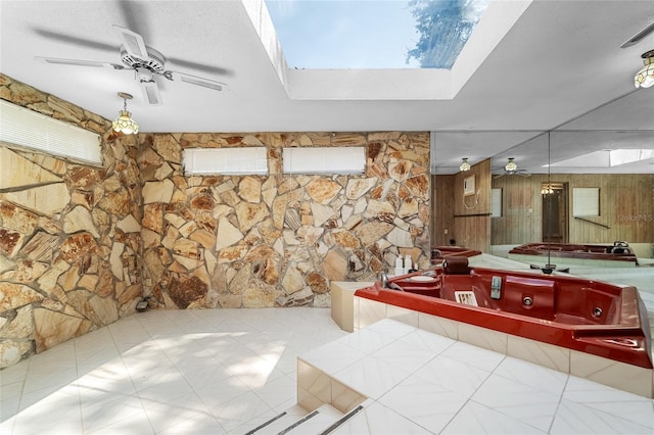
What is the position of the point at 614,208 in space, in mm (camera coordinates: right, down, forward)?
(2901, -88, 2654)

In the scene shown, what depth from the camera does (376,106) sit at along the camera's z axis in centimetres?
261

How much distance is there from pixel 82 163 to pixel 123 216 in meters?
0.74

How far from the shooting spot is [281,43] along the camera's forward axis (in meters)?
2.17

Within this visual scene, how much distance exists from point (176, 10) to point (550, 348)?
260cm

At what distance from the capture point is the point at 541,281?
2330 mm

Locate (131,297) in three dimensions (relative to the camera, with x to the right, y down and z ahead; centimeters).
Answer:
(-244, 100, 328)

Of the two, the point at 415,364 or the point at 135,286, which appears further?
the point at 135,286

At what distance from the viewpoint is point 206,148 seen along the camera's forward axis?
11.3 ft

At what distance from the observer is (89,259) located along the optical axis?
2.75 metres

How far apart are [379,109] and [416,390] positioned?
2.42 meters

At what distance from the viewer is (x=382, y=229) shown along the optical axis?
3406 millimetres

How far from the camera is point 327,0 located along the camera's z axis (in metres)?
2.03

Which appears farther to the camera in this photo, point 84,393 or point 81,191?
point 81,191

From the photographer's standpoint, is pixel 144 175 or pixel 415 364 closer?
pixel 415 364

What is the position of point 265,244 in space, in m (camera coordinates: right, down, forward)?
(-0.80, 0.35, 3.42)

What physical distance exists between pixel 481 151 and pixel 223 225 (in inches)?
138

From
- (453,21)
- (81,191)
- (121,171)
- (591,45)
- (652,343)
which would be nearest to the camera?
(652,343)

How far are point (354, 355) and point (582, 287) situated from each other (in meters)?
2.11

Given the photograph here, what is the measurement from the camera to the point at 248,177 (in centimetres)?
343

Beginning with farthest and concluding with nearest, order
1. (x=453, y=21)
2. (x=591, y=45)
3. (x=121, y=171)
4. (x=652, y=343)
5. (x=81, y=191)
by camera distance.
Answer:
(x=121, y=171), (x=81, y=191), (x=453, y=21), (x=591, y=45), (x=652, y=343)

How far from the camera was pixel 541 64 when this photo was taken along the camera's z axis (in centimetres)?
190

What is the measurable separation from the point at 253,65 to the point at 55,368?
110 inches
